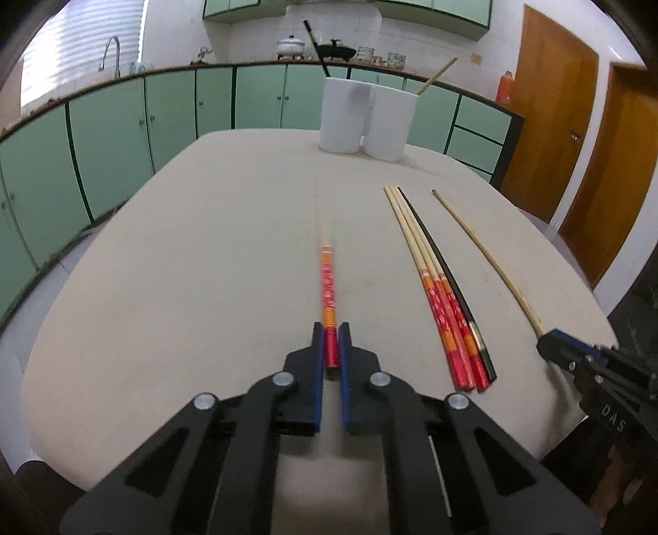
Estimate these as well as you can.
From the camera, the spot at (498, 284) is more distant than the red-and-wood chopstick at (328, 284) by 26 millimeters.
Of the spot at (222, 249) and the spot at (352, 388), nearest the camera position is the spot at (352, 388).
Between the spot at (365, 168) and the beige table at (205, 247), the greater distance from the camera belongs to the spot at (365, 168).
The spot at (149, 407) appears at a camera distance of 83 millimeters.
